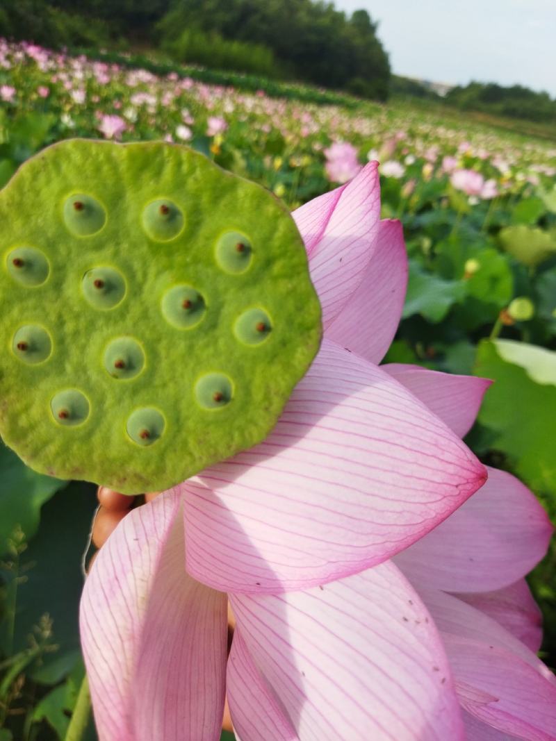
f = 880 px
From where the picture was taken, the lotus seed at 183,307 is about 240 mm away.
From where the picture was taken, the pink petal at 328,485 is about 249 mm away.
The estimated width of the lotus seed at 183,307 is 12 mm.
